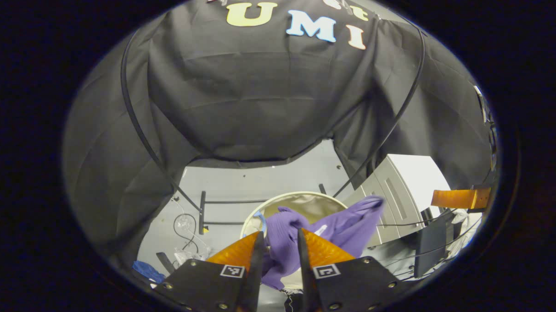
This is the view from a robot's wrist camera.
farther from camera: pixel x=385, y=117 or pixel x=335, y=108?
Pixel x=335, y=108
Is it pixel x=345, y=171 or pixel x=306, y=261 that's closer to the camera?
Pixel x=306, y=261
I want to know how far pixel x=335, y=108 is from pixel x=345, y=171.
23.5 inches
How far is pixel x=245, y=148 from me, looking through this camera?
39.5 inches
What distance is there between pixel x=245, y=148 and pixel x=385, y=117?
42.1 inches
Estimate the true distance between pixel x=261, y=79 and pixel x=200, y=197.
35.3 inches
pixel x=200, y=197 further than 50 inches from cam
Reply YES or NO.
NO
